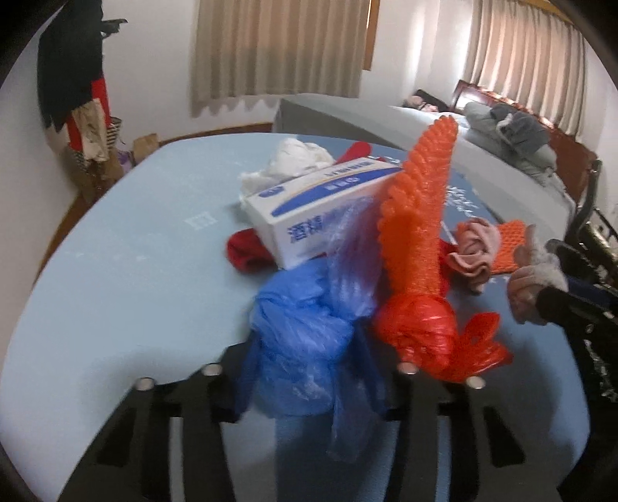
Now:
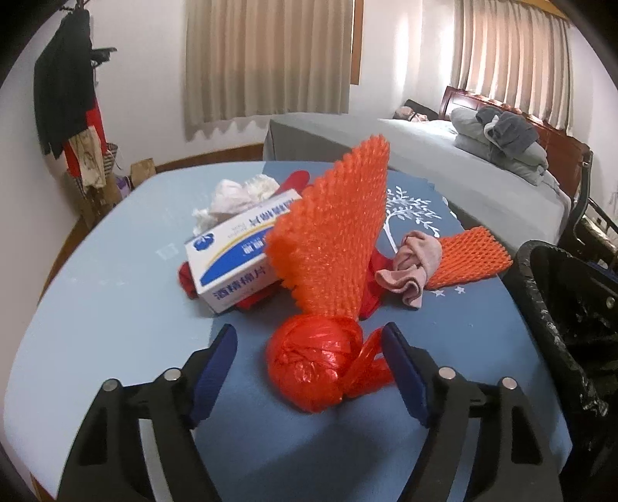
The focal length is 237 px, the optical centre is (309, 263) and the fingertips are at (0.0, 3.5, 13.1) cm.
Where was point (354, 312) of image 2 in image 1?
[438, 294]
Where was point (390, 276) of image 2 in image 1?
[461, 259]
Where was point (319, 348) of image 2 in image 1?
[433, 332]
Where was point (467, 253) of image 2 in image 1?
[510, 244]
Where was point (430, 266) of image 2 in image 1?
[494, 253]
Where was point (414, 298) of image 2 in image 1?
[481, 283]
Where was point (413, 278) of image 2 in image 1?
[486, 263]
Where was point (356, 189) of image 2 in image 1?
[436, 168]
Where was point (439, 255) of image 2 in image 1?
[496, 242]
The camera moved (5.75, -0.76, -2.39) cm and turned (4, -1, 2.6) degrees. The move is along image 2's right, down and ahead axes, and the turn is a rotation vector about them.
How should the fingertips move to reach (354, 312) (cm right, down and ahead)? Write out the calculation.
Match in image 1: (438, 294)
Lens distortion: too large to triangulate
Depth by eye: about 16.0 cm
Right of the camera: about 3.2 cm
Down from the camera: about 3.4 cm
From the fingertips = (right, down, depth) - fingertips = (3.2, 3.4, 16.0) - (0.0, 3.5, 13.1) = (3.2, -0.1, 2.9) cm
Would closing now pinch that exact spot? no
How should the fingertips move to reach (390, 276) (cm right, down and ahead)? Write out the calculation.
Match in image 1: (461, 259)
Lens distortion: too large to triangulate
Depth by eye: about 17.7 cm
Right of the camera: about 6.3 cm
Down from the camera: about 1.0 cm
From the fingertips = (right, down, depth) - fingertips = (6.3, 1.0, 17.7) - (0.0, 3.5, 13.1) = (6.3, -2.5, 4.6) cm
Would closing now pinch that exact spot? no
